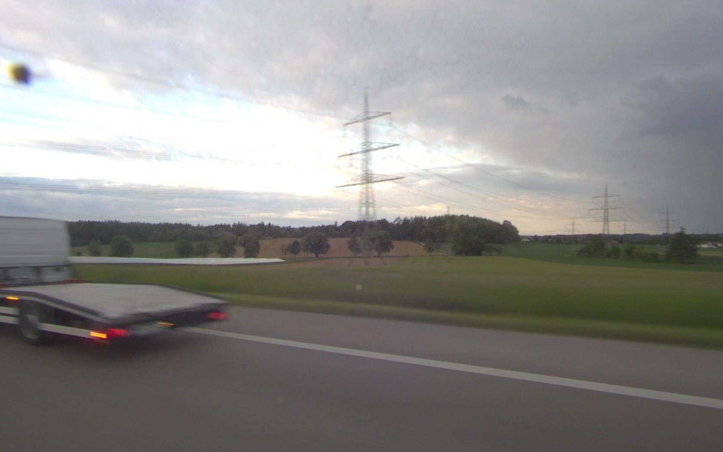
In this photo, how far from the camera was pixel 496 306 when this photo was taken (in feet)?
33.9

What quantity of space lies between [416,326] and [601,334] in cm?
323

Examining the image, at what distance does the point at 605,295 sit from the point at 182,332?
29.0 feet

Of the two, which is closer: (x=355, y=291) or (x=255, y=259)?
(x=355, y=291)

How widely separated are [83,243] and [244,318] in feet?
16.4

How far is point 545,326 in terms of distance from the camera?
8.11m

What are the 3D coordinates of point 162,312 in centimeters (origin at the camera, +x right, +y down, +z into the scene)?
(-261, 108, 544)

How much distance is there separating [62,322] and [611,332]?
887 cm

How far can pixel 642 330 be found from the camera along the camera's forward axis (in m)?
7.55

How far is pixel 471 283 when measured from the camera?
12.3 m

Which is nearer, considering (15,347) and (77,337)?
(77,337)

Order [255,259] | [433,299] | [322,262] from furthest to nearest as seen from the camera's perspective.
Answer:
1. [255,259]
2. [322,262]
3. [433,299]

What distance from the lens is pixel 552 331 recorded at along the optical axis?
7.82m

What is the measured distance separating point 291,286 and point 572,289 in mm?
8091

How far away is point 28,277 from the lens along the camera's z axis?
659 centimetres

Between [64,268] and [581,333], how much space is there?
9921 millimetres

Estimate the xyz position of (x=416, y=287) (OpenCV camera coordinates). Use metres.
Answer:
(1.62, 1.76, 12.72)

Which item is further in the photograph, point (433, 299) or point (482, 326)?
point (433, 299)

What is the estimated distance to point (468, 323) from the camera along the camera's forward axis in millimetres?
8527

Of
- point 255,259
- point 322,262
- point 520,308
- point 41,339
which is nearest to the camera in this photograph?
point 41,339

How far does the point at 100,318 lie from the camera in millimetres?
6178

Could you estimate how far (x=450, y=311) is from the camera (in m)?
10.8

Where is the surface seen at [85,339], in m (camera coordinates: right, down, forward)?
(-3.87, 1.54, 5.79)
